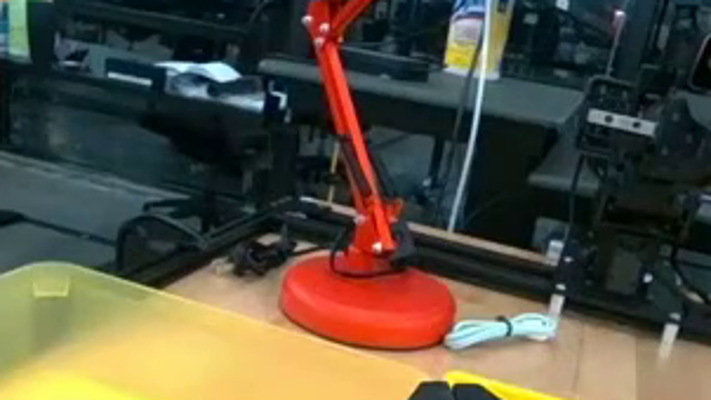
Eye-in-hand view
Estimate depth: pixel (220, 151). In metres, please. From where the picture was taken, pixel (220, 151) is about 3.155 m away.
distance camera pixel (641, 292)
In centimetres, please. In camera coordinates, pixel (641, 292) has a depth of 73.2 cm.
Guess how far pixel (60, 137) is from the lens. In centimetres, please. Seen from the camera, pixel (60, 137) lies at a depth of 395.0 cm.
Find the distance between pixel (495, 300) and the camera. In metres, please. Measured from the camera, pixel (495, 300) is 0.735 m away.
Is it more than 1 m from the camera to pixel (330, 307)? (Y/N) N.
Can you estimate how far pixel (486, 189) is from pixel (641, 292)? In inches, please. From pixel (641, 292) to pixel (486, 189) it is 15.5 in.
